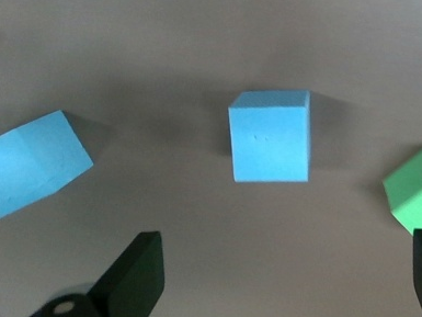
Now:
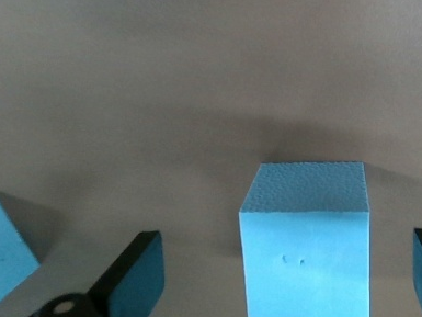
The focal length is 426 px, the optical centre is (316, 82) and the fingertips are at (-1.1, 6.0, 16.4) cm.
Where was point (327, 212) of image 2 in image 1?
[281, 107]
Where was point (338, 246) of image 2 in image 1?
[287, 128]
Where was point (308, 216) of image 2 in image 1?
[269, 110]
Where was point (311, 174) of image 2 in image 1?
[274, 94]
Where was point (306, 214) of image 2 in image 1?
[268, 109]
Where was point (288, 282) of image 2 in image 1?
[258, 152]
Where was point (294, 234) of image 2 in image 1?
[261, 121]
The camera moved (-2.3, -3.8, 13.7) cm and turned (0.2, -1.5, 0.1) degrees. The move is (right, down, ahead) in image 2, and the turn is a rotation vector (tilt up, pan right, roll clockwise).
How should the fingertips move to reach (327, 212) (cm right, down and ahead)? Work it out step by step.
Match in image 1: (281, 107)
Lens distortion: small
Corrected for the turn = (281, 107) rotated by (-0.2, 1.5, -0.1) degrees = (292, 108)
Disparity in y = 108 − 212 = -104 px
Pixels from centre = 108 − 82 = 26 px
Depth = (focal length × move down − pixels from centre × move ahead) / disparity = (426 × (-3.8) − 26 × 13.7) / (-104) = (-1618.8 − 356.2) / (-104) = -1975 / (-104) = 19.0 cm
Right of the camera = (x − centre x) × depth / focal length = (327 − 316) × 19.0 / 426 = 0.5 cm
Down from the camera = (y − centre y) × depth / focal length = (212 − 82) × 19.0 / 426 = 5.8 cm
Offset = (right, down, depth) − fingertips = (0.5, 5.8, 19.0) − (-1.1, 6.0, 16.4) = (1.6, -0.2, 2.6) cm
Between the fingers? no
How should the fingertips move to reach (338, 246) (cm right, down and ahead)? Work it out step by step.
Match in image 1: (287, 128)
Lens distortion: small
Corrected for the turn = (287, 128) rotated by (-0.2, 1.5, -0.1) degrees = (298, 129)
Disparity in y = 129 − 246 = -117 px
Pixels from centre = 129 − 82 = 47 px
Depth = (focal length × move down − pixels from centre × move ahead) / disparity = (426 × (-3.8) − 47 × 13.7) / (-117) = (-1618.8 − 643.9) / (-117) = -2262.7 / (-117) = 19.3 cm
Right of the camera = (x − centre x) × depth / focal length = (338 − 316) × 19.3 / 426 = 1.0 cm
Down from the camera = (y − centre y) × depth / focal length = (246 − 82) × 19.3 / 426 = 7.4 cm
Offset = (right, down, depth) − fingertips = (1.0, 7.4, 19.3) − (-1.1, 6.0, 16.4) = (2.1, 1.4, 2.9) cm
Between the fingers? no
